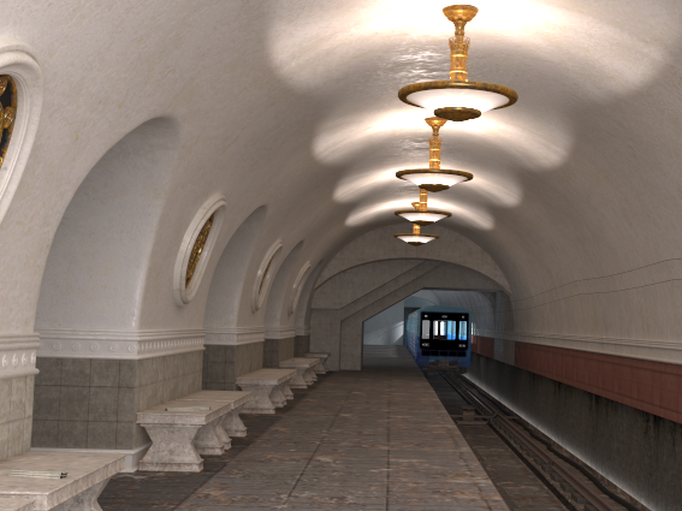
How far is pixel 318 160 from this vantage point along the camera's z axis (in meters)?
14.3

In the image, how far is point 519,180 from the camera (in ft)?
54.5

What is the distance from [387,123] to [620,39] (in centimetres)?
545

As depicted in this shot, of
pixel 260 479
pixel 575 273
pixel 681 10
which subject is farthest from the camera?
pixel 575 273

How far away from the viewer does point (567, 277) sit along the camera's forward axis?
62.2 ft

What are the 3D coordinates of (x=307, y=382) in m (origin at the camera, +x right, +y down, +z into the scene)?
(-0.70, 2.69, 22.71)

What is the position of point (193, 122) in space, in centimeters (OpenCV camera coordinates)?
(-118, -107, 870)

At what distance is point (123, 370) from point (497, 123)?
20.0ft

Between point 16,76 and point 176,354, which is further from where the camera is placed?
point 176,354

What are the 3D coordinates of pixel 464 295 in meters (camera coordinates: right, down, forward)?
(5.08, 1.63, 43.49)

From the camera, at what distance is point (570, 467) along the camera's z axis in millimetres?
18066

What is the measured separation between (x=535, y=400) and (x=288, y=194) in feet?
39.6

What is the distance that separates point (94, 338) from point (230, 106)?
7.72 ft

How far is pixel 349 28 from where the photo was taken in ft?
29.6

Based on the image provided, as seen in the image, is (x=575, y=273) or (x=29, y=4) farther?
(x=575, y=273)

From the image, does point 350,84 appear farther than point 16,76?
Yes

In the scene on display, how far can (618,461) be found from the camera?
15.7m

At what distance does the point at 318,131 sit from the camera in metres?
12.6

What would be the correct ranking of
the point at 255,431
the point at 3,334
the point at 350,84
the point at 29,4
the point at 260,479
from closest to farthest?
the point at 29,4, the point at 3,334, the point at 260,479, the point at 350,84, the point at 255,431

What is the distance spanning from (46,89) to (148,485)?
3991mm

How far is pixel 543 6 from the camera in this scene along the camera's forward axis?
28.0 ft

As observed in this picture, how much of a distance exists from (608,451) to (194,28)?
459 inches

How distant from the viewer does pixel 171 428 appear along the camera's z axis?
31.5 feet
